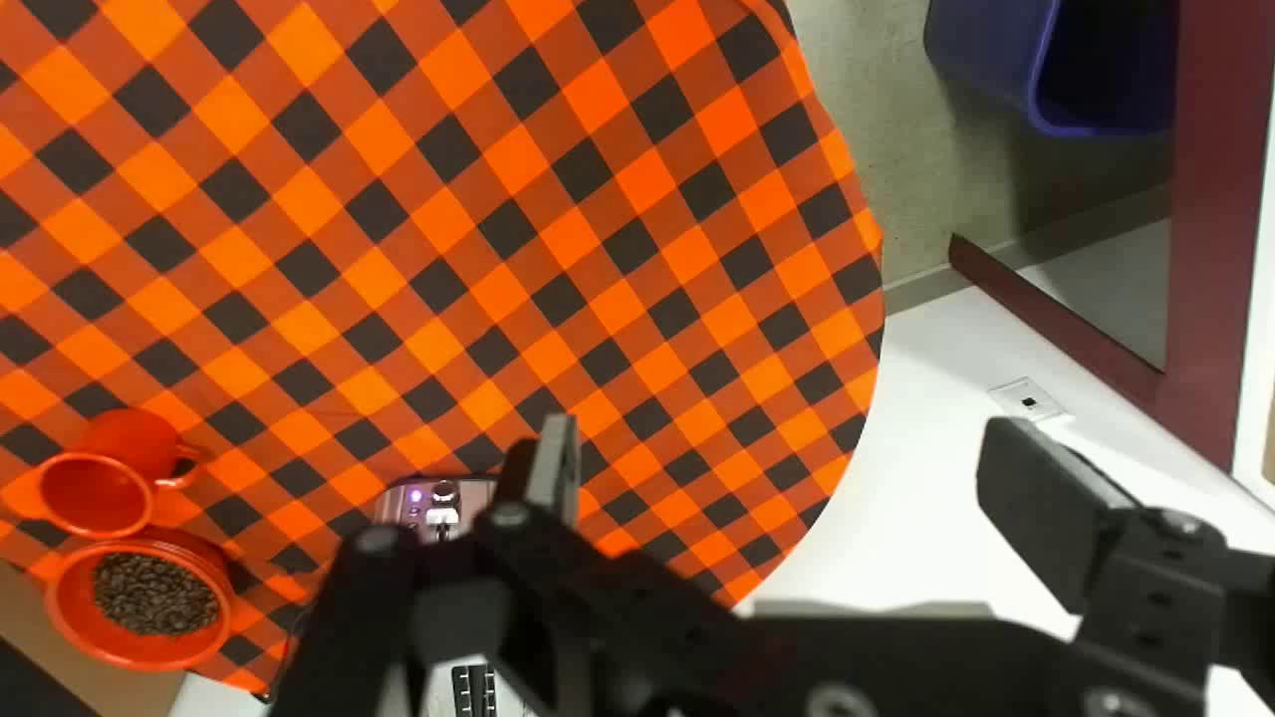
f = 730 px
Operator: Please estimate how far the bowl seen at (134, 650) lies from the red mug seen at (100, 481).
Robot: ~19.5 centimetres
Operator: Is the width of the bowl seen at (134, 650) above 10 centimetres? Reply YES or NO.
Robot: YES
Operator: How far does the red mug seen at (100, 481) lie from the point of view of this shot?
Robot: ~66.7 centimetres
